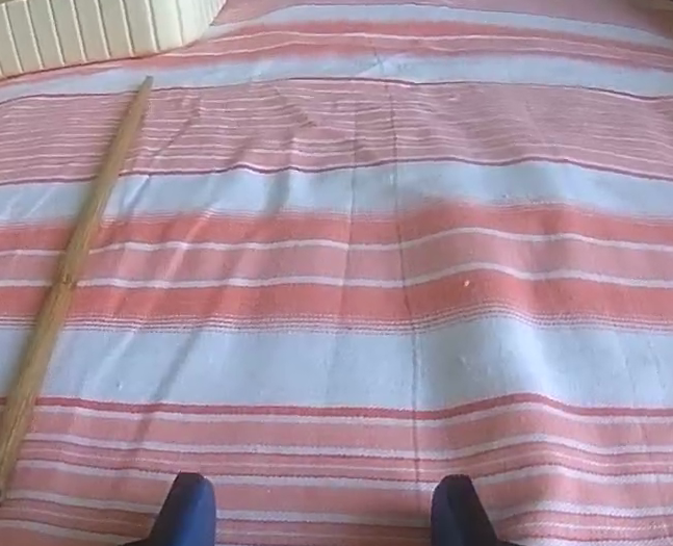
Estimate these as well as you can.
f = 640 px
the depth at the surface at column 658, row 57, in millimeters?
319 mm
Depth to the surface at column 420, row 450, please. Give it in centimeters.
13.3 cm
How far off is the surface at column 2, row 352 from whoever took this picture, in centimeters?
16.1 cm
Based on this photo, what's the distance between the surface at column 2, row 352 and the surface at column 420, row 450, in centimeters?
11.7 cm
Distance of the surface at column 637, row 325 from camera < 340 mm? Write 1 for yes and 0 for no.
1
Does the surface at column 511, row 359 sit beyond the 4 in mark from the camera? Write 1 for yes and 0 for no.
1
